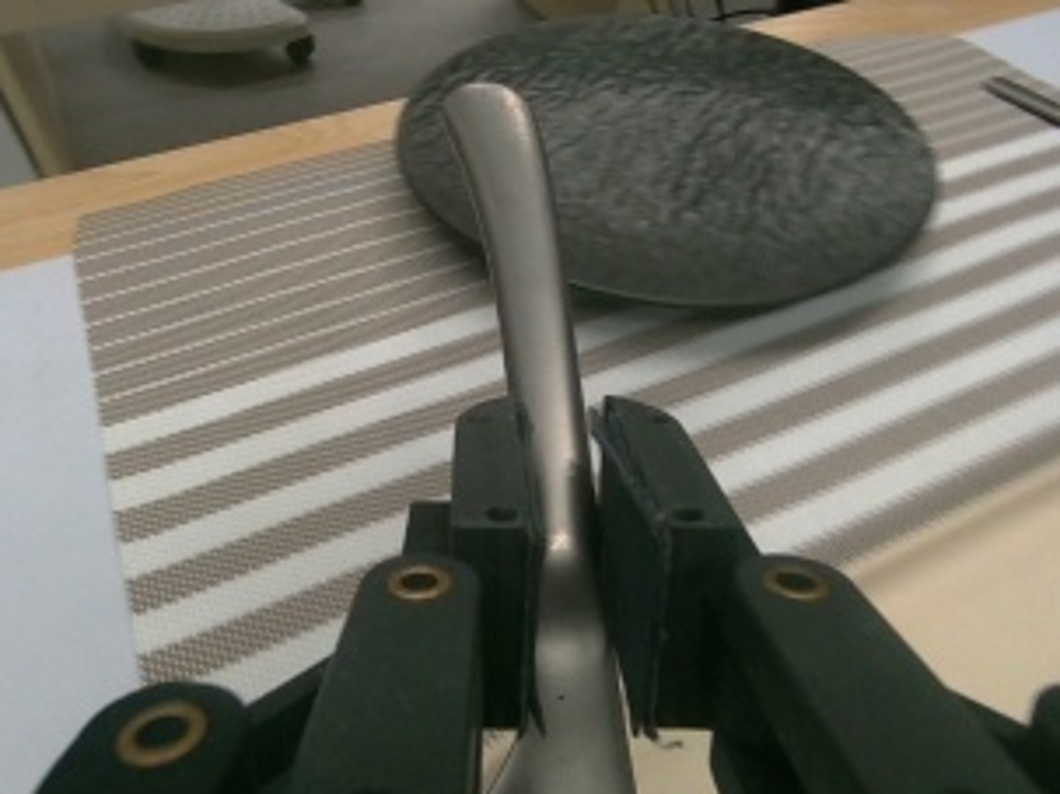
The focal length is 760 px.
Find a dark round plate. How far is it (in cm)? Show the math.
Pixel: (743, 166)
Edges: (400, 162), (932, 162)
Apparent size = 932 − 400 = 532 px
True size ≈ 20.0 cm
Distance from the camera = focal length × true size / apparent size = 760 × 20.0 / 532 = 28.6 cm
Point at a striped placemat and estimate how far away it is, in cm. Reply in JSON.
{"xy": [288, 306], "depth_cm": 26.6}
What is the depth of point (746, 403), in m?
0.24
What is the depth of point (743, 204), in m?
0.29
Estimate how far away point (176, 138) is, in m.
1.46
